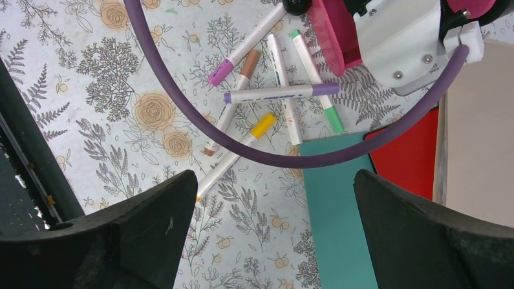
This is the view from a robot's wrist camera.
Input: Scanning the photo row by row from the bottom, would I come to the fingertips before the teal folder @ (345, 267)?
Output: No.
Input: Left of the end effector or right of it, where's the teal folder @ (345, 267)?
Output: Right.
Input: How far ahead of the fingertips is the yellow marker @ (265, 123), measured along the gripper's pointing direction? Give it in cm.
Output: Around 12.6 cm.
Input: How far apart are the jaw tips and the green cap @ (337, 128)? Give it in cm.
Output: Around 18.3 cm.
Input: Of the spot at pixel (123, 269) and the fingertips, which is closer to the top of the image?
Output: The fingertips.
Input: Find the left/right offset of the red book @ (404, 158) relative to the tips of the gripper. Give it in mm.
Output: Right: 149 mm.
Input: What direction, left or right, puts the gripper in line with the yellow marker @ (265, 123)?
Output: Left.
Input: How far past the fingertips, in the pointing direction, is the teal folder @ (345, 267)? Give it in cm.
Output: Around 1.3 cm.
